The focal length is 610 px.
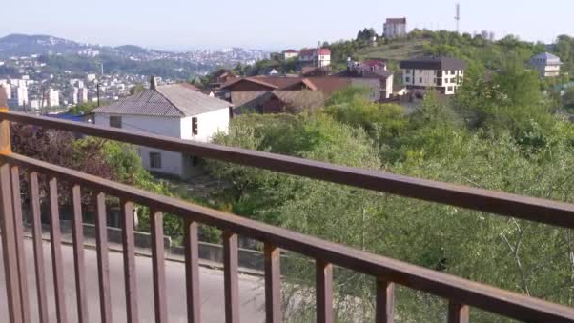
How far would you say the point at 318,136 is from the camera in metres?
18.8

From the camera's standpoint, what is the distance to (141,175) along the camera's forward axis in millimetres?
17040

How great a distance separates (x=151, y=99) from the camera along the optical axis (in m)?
24.5

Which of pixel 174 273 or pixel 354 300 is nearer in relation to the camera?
pixel 354 300

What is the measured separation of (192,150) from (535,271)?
5452 mm

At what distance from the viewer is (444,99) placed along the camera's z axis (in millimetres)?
32516

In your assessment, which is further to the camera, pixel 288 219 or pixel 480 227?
pixel 288 219

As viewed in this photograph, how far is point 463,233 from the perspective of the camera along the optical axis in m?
6.49

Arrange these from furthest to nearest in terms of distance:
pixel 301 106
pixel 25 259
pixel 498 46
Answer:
pixel 498 46
pixel 301 106
pixel 25 259

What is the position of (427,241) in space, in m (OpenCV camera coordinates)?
(1.59, 0.91, 6.91)

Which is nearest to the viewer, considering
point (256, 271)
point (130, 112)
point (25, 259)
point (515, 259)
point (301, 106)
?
point (25, 259)

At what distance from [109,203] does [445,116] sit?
2202 centimetres

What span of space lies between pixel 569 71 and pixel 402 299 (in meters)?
63.5

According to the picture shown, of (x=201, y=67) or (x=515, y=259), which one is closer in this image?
(x=515, y=259)

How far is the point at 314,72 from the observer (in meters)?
52.1

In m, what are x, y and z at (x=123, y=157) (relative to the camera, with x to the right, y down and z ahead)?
(-4.57, -0.11, 17.06)

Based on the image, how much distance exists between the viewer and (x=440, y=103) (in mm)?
29186

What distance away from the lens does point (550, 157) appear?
7701 millimetres

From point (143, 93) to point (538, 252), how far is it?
21.2 meters

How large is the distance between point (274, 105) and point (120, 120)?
12.8m

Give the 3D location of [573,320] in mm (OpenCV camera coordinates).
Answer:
(346, 192, 738)

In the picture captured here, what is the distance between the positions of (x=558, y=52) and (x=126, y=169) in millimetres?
66523

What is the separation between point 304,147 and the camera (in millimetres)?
19282
